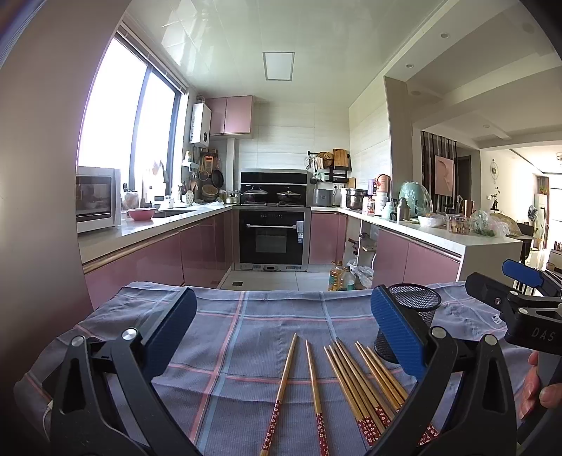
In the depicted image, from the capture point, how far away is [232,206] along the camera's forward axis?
2.402 m

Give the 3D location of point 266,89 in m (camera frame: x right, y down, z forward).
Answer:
(-0.203, -1.723, 2.326)

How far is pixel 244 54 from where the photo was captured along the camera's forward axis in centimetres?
152.6

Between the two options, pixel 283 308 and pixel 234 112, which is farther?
pixel 234 112

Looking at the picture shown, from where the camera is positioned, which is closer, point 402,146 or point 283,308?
point 283,308

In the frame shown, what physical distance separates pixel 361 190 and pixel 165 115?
2275 mm

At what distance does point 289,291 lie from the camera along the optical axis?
451mm

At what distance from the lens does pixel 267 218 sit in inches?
96.51

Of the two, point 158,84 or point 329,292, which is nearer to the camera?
point 329,292

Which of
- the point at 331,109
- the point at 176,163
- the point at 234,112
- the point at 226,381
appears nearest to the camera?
the point at 226,381

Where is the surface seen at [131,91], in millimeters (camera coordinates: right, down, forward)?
(-1243, -1111, 1174)

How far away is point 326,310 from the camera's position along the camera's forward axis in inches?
15.58

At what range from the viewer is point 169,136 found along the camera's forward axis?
6.741ft

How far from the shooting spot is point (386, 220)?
51.80 inches

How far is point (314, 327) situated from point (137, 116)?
197.9 centimetres

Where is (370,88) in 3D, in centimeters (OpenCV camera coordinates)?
(98.9, -156.9, 194.6)

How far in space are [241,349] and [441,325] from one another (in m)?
0.355

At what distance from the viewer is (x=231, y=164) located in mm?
2833

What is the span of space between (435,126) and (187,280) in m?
3.979

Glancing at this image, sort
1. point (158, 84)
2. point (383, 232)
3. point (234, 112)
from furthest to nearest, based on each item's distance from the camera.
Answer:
point (234, 112) → point (158, 84) → point (383, 232)

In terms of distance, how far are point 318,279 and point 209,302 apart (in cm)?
207.1

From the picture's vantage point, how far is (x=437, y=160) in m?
2.905

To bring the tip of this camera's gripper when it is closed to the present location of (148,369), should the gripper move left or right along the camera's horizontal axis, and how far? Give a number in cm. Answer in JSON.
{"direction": "left", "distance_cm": 5.0}

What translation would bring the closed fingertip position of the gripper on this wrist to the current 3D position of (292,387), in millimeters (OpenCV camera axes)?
(12, 158, 76)

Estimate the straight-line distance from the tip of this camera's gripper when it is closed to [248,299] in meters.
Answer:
0.321

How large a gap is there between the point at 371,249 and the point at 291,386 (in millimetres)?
1666

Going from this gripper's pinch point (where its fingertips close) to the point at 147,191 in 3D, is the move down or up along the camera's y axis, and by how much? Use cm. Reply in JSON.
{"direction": "up", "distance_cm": 30.6}
